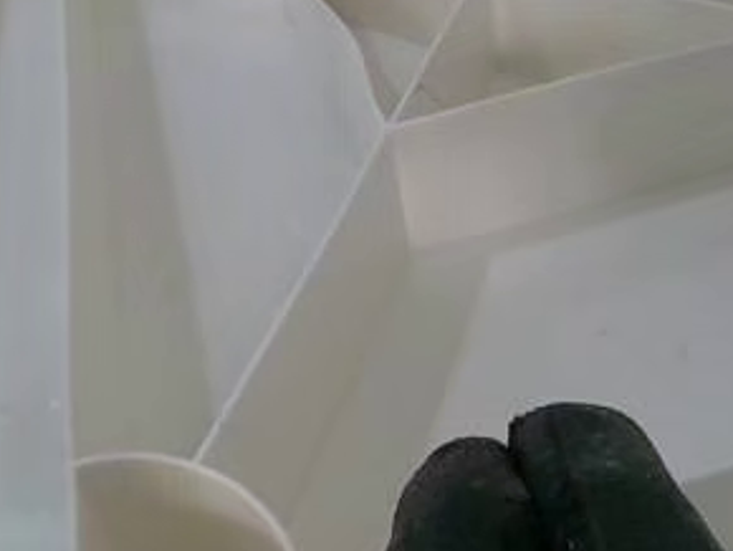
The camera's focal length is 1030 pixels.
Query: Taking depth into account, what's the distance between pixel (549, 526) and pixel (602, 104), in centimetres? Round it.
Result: 16 centimetres
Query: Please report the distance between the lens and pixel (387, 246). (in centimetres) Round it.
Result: 21 centimetres
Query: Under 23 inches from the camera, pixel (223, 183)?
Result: yes
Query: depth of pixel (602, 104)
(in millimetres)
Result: 216 millimetres
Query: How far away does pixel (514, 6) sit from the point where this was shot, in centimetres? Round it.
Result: 27 centimetres
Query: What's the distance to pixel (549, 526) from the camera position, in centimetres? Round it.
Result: 7 centimetres
